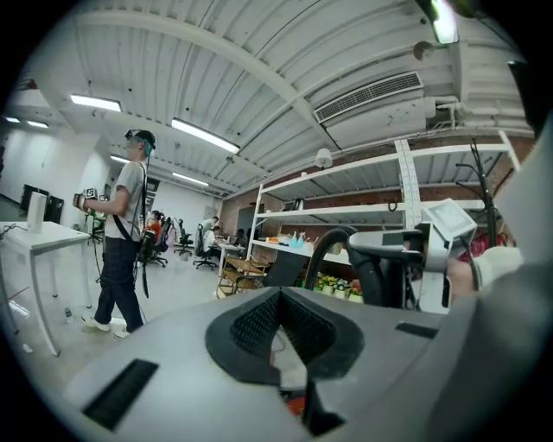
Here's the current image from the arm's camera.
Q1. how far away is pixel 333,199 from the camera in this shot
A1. Approx. 73.1 in

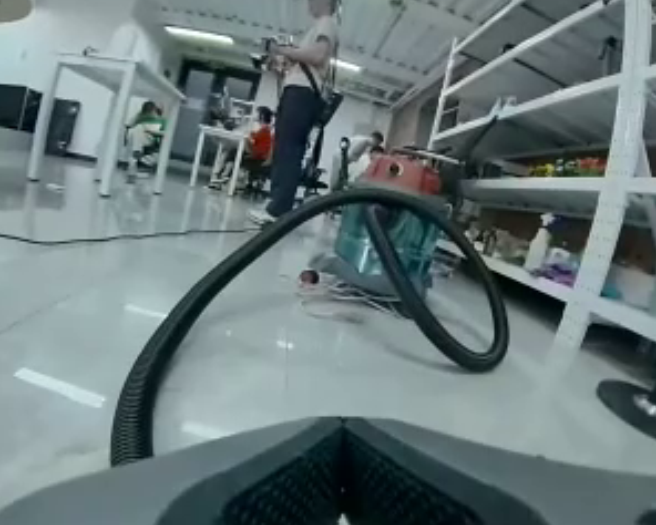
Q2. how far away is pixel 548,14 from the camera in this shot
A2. Approx. 65.8 in

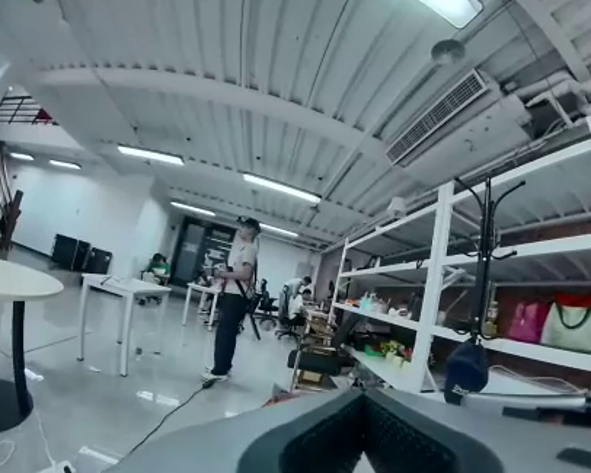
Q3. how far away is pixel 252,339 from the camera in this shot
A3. Approx. 159.9 in

